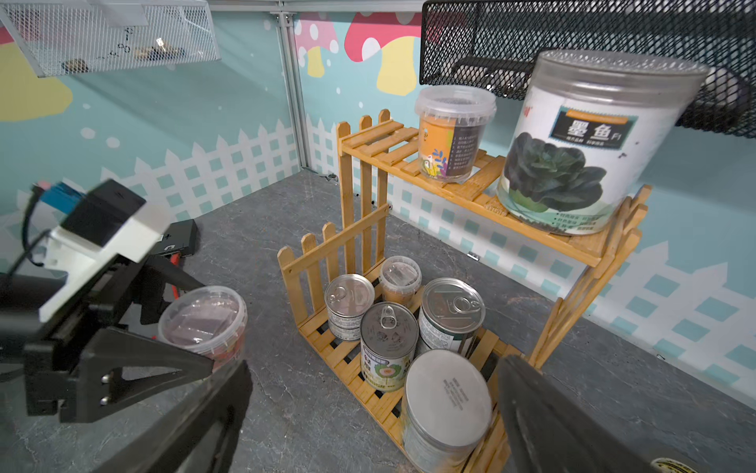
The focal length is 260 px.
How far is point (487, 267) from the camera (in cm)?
56.9
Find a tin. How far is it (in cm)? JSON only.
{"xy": [388, 348], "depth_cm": 32.4}
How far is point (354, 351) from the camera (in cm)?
41.8
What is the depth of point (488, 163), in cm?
29.5
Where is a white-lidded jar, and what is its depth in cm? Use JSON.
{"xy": [447, 403], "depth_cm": 26.1}
